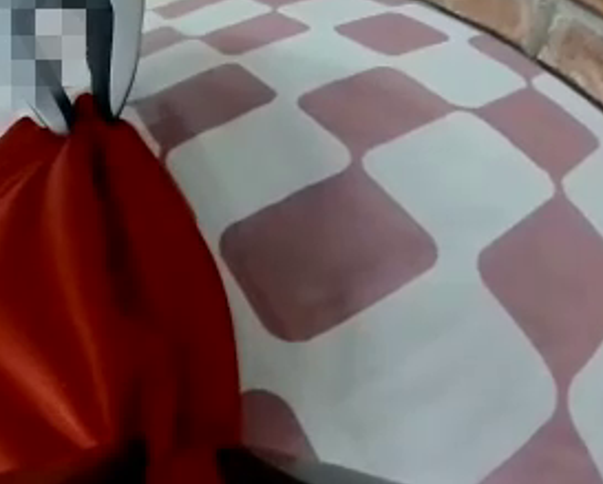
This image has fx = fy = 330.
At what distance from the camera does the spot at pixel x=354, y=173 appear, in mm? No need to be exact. Its depth is about 173 mm.
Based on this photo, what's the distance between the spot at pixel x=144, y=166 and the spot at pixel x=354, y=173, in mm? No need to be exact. 107 mm or so.
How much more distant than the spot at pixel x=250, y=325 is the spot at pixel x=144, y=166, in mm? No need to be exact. 36 mm, approximately.
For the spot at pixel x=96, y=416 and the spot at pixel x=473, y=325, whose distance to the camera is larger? My answer is the spot at pixel x=473, y=325.
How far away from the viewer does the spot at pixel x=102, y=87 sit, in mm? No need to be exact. Somewhere near 166 mm.
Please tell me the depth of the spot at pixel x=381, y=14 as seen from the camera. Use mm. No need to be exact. Maybe 293 mm.
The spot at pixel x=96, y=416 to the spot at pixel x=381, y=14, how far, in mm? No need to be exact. Somewhere around 368 mm.
